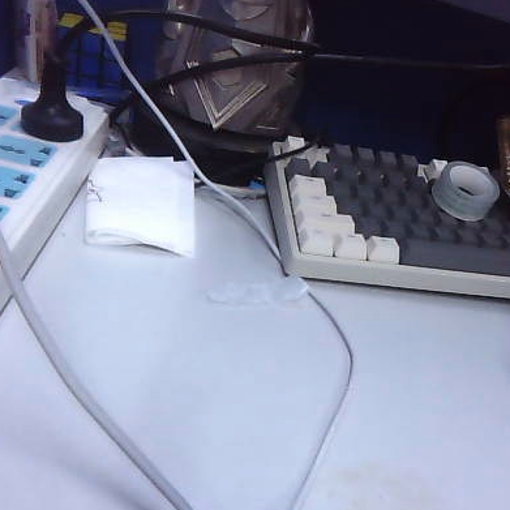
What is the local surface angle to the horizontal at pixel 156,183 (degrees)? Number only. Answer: 4
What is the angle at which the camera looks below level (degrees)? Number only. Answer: 32
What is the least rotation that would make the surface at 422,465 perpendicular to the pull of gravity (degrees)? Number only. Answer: 0
